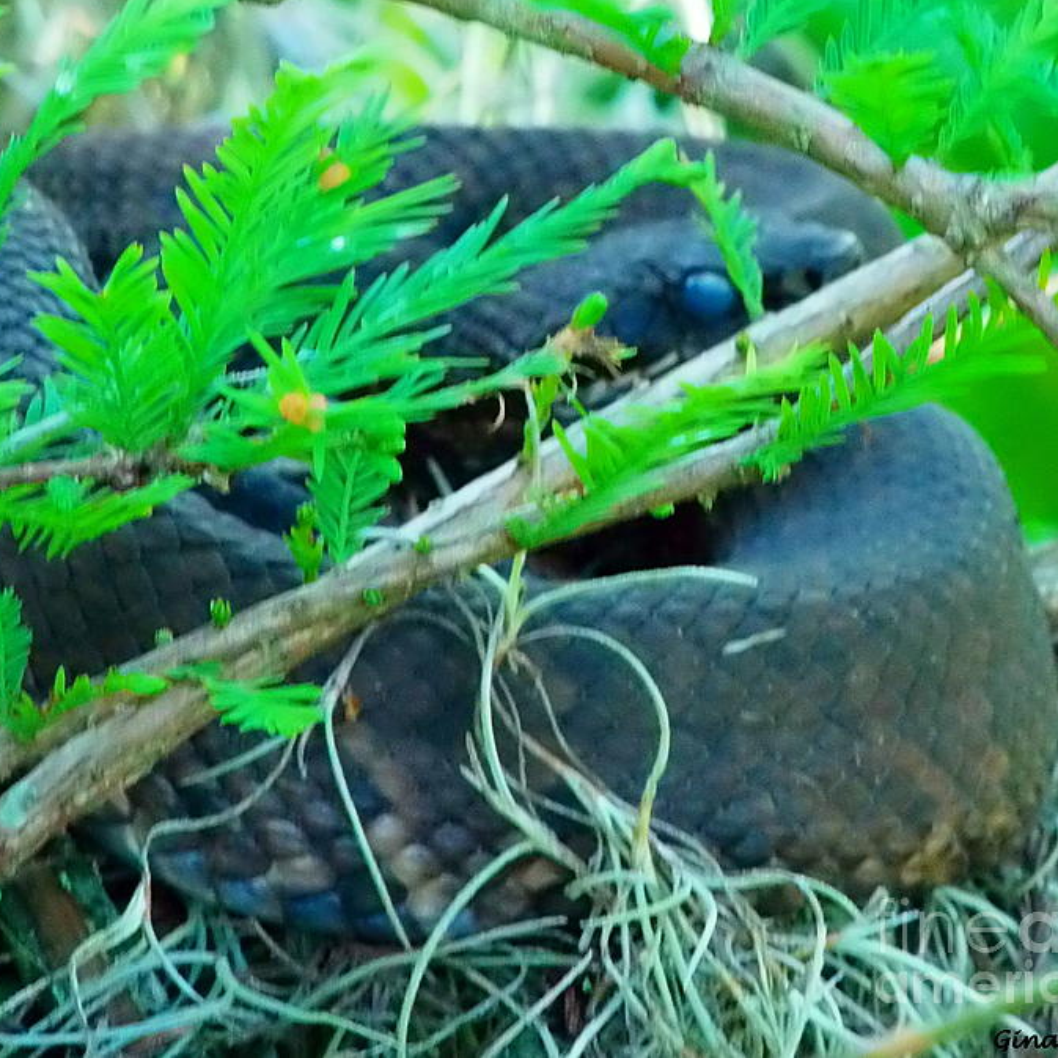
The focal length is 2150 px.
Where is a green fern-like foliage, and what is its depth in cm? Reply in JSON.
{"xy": [654, 444], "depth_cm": 35.7}
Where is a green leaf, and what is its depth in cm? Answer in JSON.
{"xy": [286, 214], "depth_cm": 32.7}
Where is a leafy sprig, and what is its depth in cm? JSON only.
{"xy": [896, 378], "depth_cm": 35.5}
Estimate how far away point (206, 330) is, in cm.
32.5
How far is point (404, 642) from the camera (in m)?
0.47
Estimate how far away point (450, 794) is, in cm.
47.0
